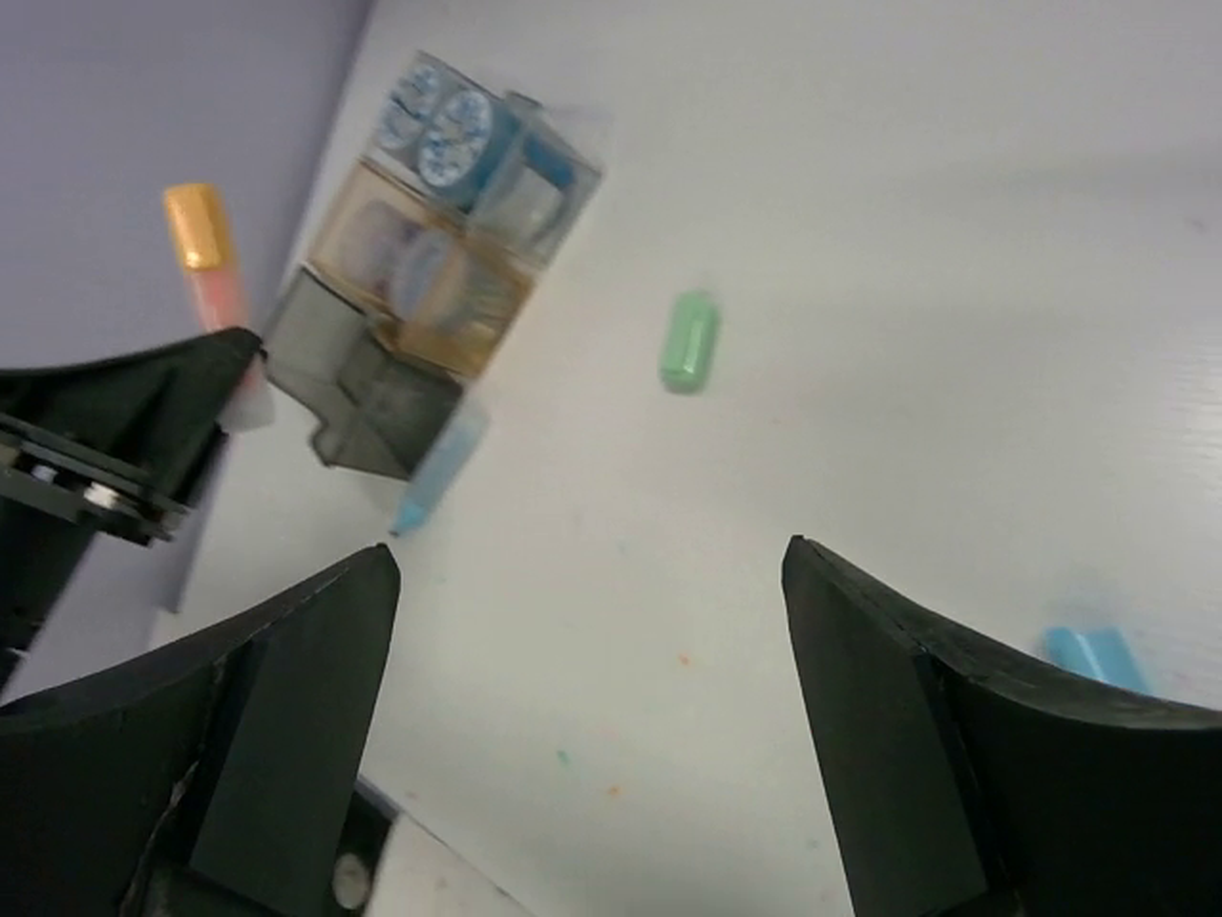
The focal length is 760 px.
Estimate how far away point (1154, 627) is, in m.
0.240
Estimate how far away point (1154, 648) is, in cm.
23.8
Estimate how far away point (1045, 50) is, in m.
0.307
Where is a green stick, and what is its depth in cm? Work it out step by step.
Position in the image: (688, 344)
Edges: (667, 336), (715, 348)
Size in the image = √((715 − 667)² + (348 − 336)²) = 49 px
Real size ≈ 2.4 cm
Depth = focal length × real size / size in the image = 760 × 2.4 / 49 = 37.2 cm
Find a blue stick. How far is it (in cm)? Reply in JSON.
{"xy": [1095, 654], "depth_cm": 23.9}
